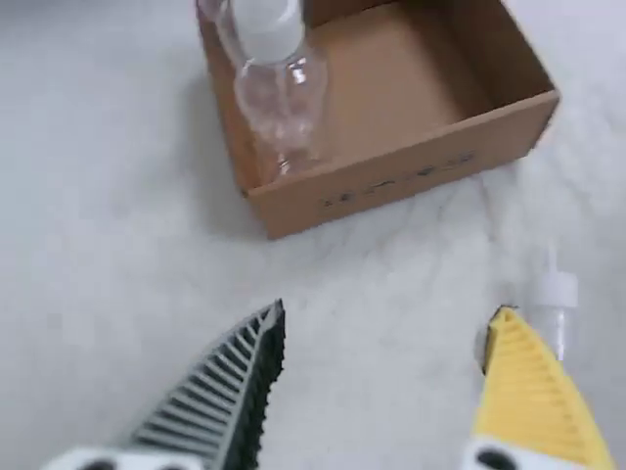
Can you tell how far the spot at pixel (450, 52) is from the camera?
Options: 0.068 m | 0.287 m | 0.033 m | 0.139 m
-> 0.287 m
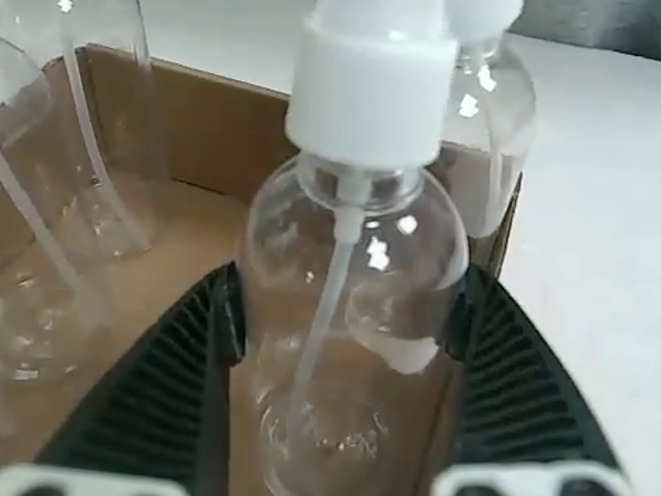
Can you tell how far the spot at pixel (640, 311) is from the camera?
Options: 0.416 m | 0.256 m | 0.677 m
-> 0.256 m
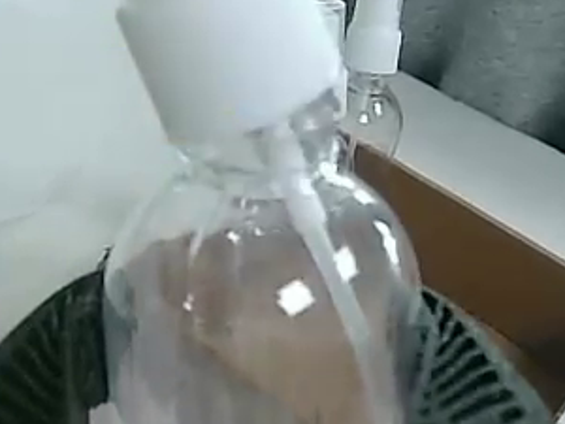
Can you tell how far the spot at pixel (313, 421) is from the camera?
Options: 0.069 m | 0.042 m | 0.114 m
-> 0.114 m
